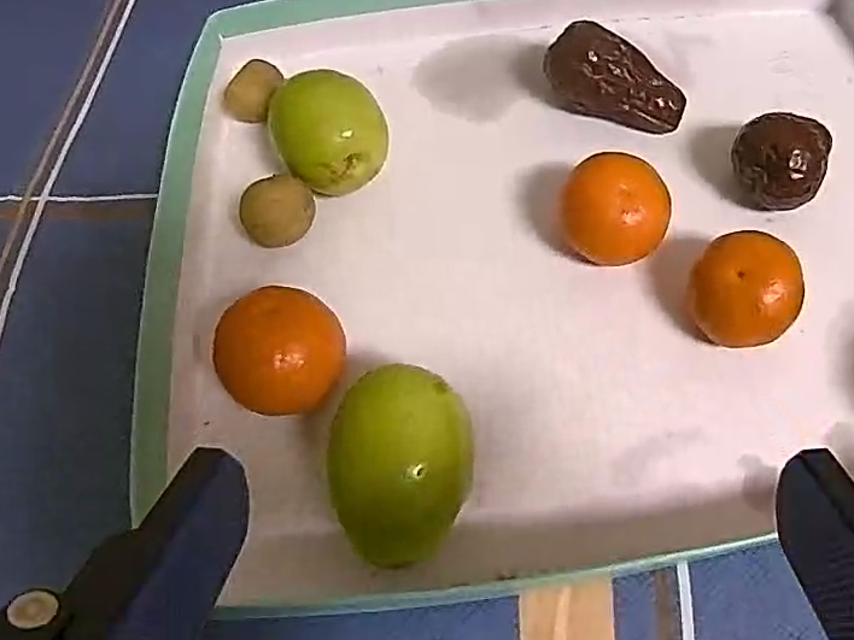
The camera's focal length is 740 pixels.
### With a single light equally far from each, which of the tray at 627,442 or the wrinkled dark date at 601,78 would shade a bigger patch of the surface behind it? Answer in JSON.
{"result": "the tray"}

### If they were matching objects, which would take up fewer pixels in this wrist-camera shot, the green fruit at 399,432 or the wrinkled dark date? Answer in JSON.
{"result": "the wrinkled dark date"}

### Which side of the photo, top or bottom, should a crop start from so that the green fruit at 399,432 disappears before the wrinkled dark date? Answer in JSON.
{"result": "bottom"}

### The left gripper takes the wrinkled dark date and the right gripper takes the tray at 627,442, both held across their width. Which gripper is opened further, left arm or right arm? Answer in JSON.
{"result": "right arm"}

### A horizontal line sweeps up the photo from the bottom edge. Which of the wrinkled dark date or the green fruit at 399,432 does it touch first? Answer in JSON.
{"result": "the green fruit"}

### Told to pick the object farther right in the photo, which should the robot choose: the wrinkled dark date or the green fruit at 399,432? Answer in JSON.
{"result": "the wrinkled dark date"}

